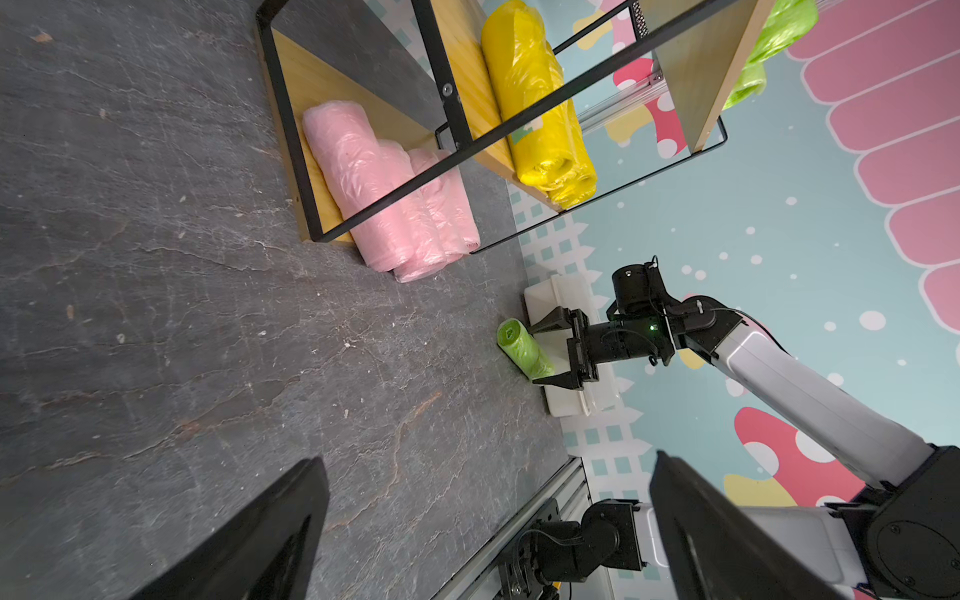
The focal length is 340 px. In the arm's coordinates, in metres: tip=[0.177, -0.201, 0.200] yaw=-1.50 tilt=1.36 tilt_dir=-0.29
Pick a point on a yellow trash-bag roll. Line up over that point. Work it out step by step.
Yellow trash-bag roll: at (521, 63)
Going straight down, the gripper lands at: (175, 528)
Gap right in the picture ≈ 0.012 m
Gap up in the picture ≈ 0.281 m
Picture right, in the arm's axes = (cos(yaw), sin(yaw)) = (cos(-1.50), sin(-1.50)) = (0.071, -0.997)
Picture up, in the arm's axes = (-sin(yaw), cos(yaw)) = (0.997, 0.071)
Move = gap right · picture right + gap up · picture up = 0.012 · (0.071, -0.997) + 0.281 · (0.997, 0.071) = (0.281, 0.008) m
Target = tip + move = (0.177, -0.201) + (0.281, 0.008) = (0.458, -0.193) m
Length of the move = √(0.281² + 0.008²) = 0.281 m
Already lined up (within 0.02 m)? 0.281 ≥ 0.02, so no
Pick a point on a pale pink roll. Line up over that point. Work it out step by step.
Pale pink roll: at (341, 138)
Going straight down, the gripper lands at: (175, 528)
Gap right in the picture ≈ -0.030 m, after correcting for the viewing angle (in raw pixels, the point is right of the landing spot)
Gap up in the picture ≈ 0.265 m
Picture right, in the arm's axes = (cos(yaw), sin(yaw)) = (cos(-1.50), sin(-1.50)) = (0.071, -0.997)
Picture up, in the arm's axes = (-sin(yaw), cos(yaw)) = (0.997, 0.071)
Move = gap right · picture right + gap up · picture up = -0.030 · (0.071, -0.997) + 0.265 · (0.997, 0.071) = (0.262, 0.049) m
Target = tip + move = (0.177, -0.201) + (0.262, 0.049) = (0.439, -0.152) m
Length of the move = √(0.262² + 0.049²) = 0.267 m
Already lined up (within 0.02 m)? 0.267 ≥ 0.02, so no
